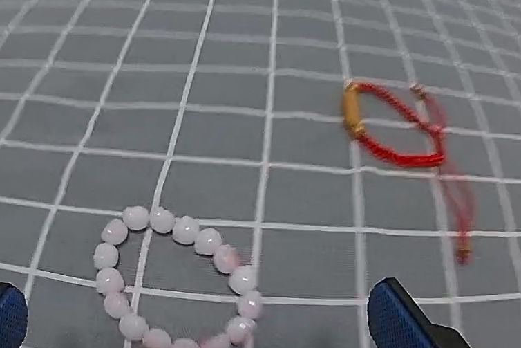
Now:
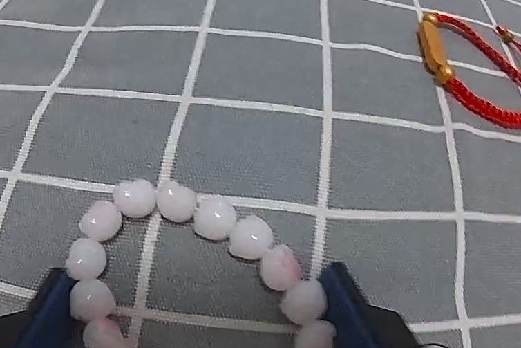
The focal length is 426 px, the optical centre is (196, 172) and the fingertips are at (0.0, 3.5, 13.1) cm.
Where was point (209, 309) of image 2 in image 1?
[182, 286]
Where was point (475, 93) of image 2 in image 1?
[380, 144]
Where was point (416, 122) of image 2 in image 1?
[331, 167]
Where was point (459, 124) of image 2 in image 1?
[365, 167]
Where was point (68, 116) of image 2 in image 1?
[89, 168]
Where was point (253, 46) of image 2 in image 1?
[217, 119]
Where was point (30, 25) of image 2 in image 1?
[58, 102]
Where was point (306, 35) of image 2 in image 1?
[256, 107]
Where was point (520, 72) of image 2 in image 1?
[426, 123]
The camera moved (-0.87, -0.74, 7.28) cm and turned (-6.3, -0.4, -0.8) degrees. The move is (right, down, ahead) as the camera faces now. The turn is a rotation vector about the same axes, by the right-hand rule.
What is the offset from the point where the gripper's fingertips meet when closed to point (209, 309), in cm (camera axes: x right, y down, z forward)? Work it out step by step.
In image 1: (182, 286)
Lens distortion: small
Without the rotation = (182, 286) rotated by (6.3, 0.4, 0.8) degrees = (184, 237)
Shift in y = 237 - 309 = -72 px
Pixels from centre = 237 - 172 = 65 px
Depth = (focal length × move down - pixels from centre × move ahead) / shift = (426 × (-0.74) - 65 × 7.28) / (-72) = (-315.24 - 473.2) / (-72) = -788.44 / (-72) = 11.0 cm
Right of the camera = (x - centre x) × depth / focal length = (209 - 196) × 11.0 / 426 = 0.3 cm
Down from the camera = (y - centre y) × depth / focal length = (309 - 172) × 11.0 / 426 = 3.5 cm
From the fingertips = (right, down, depth) - fingertips = (0.3, 3.5, 11.0) - (0.0, 3.5, 13.1) = (0.3, 0.0, -2.1) cm
If I closed now, would that point be between the fingertips? yes
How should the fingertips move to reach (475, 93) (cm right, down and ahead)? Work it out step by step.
In image 1: (380, 144)
Lens distortion: too large to triangulate
Depth ≈ 15.0 cm
Right of the camera ≈ 11.8 cm
Down from the camera ≈ -3.4 cm
From the fingertips = (right, down, depth) - fingertips = (11.8, -3.4, 15.0) - (0.0, 3.5, 13.1) = (11.8, -6.9, 1.9) cm
If I closed now, would that point be between the fingertips? no
